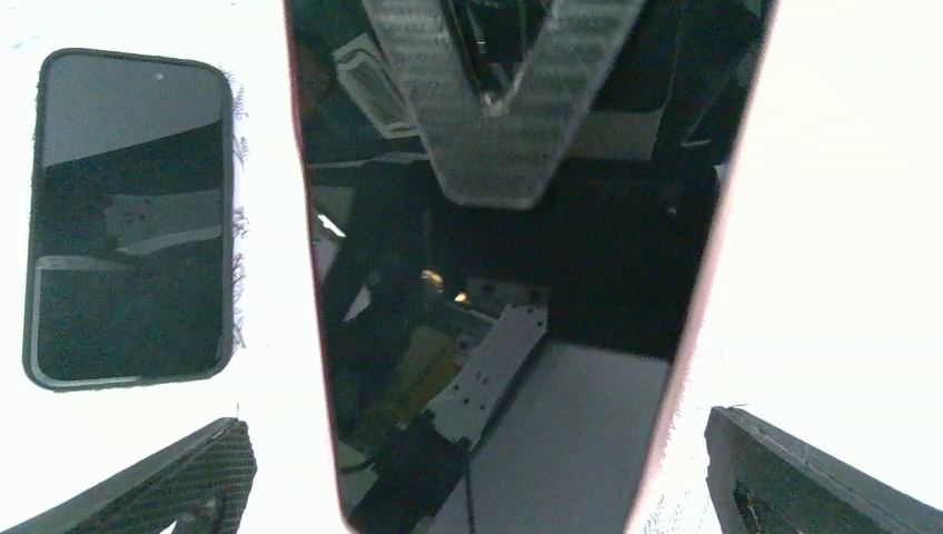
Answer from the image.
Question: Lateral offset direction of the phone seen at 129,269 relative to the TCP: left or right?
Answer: left

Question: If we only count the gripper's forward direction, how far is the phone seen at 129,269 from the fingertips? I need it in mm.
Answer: 112 mm

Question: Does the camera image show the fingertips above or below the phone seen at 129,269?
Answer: below

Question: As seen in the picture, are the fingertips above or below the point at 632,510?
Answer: above

